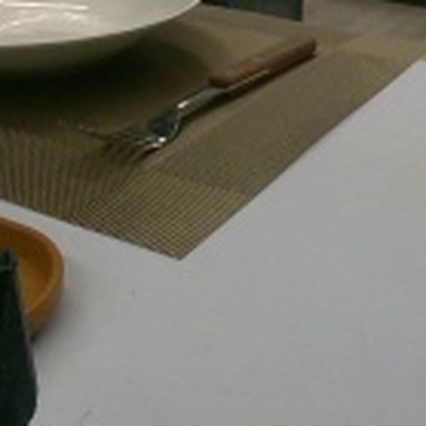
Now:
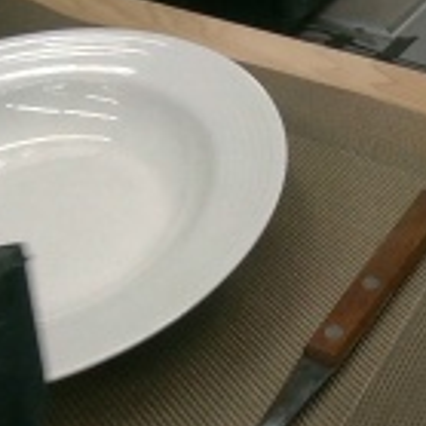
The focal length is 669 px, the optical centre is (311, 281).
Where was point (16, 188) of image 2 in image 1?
[16, 27]
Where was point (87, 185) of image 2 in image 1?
[67, 28]
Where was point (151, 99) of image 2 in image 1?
out of view
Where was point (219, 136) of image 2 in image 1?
out of view
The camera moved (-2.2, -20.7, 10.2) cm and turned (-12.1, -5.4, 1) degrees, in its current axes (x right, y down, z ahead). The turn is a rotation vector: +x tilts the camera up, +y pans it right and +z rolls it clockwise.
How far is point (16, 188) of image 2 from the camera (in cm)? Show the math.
Same point in image 1: (16, 27)
Lens distortion: small
With the camera's turn undone = (16, 27) rotated by (12.1, 5.4, -1) degrees = (55, -132)
Disparity in y = -132 − 188 = -320 px
Pixels from centre = -132 − 281 = -413 px
Depth = (focal length × move down − pixels from centre × move ahead) ÷ disparity = (669 × (-20.7) − (-413) × 10.2) ÷ (-320) = (-13848.3 − (-4212.6)) ÷ (-320) = -9635.7 ÷ (-320) = 30.1 cm
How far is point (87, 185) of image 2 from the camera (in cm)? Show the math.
Same point in image 1: (67, 28)
Lens distortion: small
With the camera's turn undone = (67, 28) rotated by (12.1, 5.4, -1) degrees = (108, -134)
Disparity in y = -134 − 185 = -319 px
Pixels from centre = -134 − 281 = -415 px
Depth = (focal length × move down − pixels from centre × move ahead) ÷ disparity = (669 × (-20.7) − (-415) × 10.2) ÷ (-319) = (-13848.3 − (-4233)) ÷ (-319) = -9615.3 ÷ (-319) = 30.1 cm
